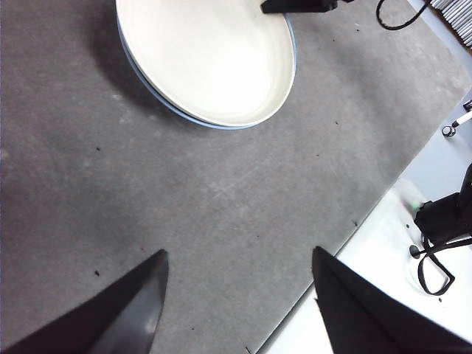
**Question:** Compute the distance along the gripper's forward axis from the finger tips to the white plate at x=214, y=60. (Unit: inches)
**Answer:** about 12.4 in

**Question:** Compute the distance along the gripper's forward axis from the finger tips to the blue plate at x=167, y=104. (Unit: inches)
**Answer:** about 9.4 in

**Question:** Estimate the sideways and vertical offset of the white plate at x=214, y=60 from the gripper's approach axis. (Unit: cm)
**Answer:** 3.2 cm left / 6.2 cm up

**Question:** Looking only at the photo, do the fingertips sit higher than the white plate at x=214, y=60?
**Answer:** no

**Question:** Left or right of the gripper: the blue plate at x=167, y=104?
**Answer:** left

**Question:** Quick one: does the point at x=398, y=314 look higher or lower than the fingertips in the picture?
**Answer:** lower

